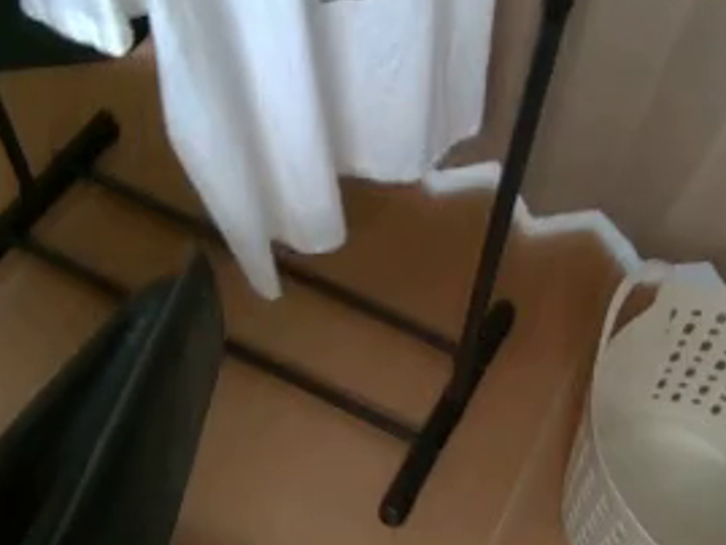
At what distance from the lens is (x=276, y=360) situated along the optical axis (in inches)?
49.62

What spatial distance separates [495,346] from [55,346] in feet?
1.996

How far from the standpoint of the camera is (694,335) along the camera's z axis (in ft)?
3.764

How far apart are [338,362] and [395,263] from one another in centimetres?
18.8

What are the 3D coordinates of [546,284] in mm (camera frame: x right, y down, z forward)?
(287, 20, 1332)

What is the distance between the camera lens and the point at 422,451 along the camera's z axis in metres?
1.170

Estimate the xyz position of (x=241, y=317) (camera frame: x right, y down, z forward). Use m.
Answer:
(-0.171, 0.067, 1.305)

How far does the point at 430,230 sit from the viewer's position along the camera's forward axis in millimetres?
1385

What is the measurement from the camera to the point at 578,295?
132.4cm

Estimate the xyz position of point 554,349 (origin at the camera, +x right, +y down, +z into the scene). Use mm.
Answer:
(286, 115, 1268)

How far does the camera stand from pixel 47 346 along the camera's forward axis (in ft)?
4.083

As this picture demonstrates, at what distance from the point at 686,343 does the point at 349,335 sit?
1.590 ft

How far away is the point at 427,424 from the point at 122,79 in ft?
2.551

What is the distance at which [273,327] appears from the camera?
129.4 cm

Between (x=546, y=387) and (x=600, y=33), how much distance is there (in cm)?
49.8

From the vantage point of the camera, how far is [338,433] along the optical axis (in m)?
1.191

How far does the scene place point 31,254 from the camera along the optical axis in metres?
1.318

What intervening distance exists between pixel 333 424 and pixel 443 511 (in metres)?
0.191
